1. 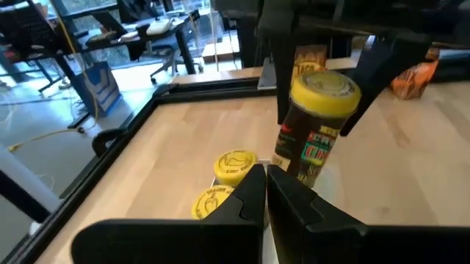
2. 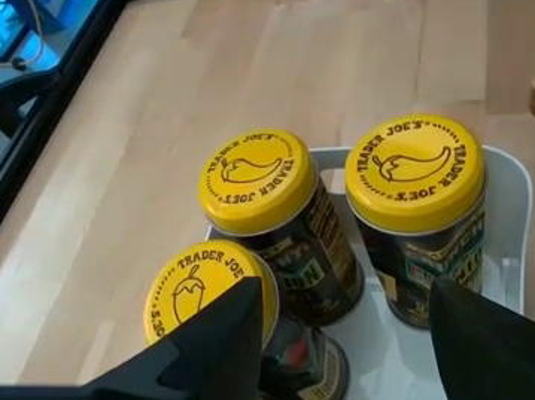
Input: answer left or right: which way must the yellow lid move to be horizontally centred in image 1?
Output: left
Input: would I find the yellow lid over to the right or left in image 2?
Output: right
